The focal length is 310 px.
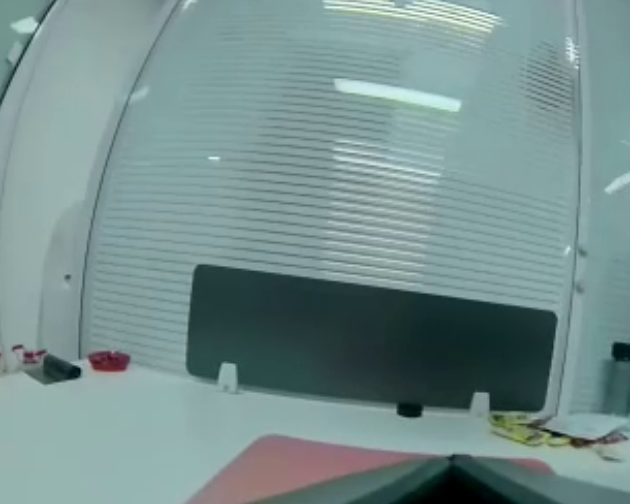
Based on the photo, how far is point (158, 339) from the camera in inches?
29.00

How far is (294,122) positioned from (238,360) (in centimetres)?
54.1

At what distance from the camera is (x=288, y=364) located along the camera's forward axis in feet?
2.076

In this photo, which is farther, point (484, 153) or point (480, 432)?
point (484, 153)

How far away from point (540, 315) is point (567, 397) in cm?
23.0

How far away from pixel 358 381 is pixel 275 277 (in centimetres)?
26.7

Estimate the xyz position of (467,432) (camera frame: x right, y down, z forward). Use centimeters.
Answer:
(25.5, 32.9, 45.2)

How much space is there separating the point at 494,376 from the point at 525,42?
0.944 m

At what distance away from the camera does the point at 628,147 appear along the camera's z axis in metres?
0.576

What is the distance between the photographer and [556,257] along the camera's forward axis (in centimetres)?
57.7

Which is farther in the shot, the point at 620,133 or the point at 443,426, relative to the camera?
the point at 620,133

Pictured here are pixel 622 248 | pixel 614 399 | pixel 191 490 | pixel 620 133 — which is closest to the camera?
pixel 191 490

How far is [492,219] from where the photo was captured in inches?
24.66

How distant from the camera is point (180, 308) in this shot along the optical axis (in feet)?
2.410

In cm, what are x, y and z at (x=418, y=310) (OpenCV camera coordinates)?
(20.0, 11.6, 58.9)

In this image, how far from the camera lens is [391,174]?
2.272 ft

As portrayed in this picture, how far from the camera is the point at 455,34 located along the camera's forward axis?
73.8cm

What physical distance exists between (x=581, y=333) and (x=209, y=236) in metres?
0.904

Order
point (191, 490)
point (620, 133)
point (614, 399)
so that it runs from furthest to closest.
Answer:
point (620, 133) → point (614, 399) → point (191, 490)

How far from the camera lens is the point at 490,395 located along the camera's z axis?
0.527 meters

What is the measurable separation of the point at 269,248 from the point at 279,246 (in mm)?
23

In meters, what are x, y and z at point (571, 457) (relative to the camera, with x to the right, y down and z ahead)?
(0.382, 0.331, 0.306)
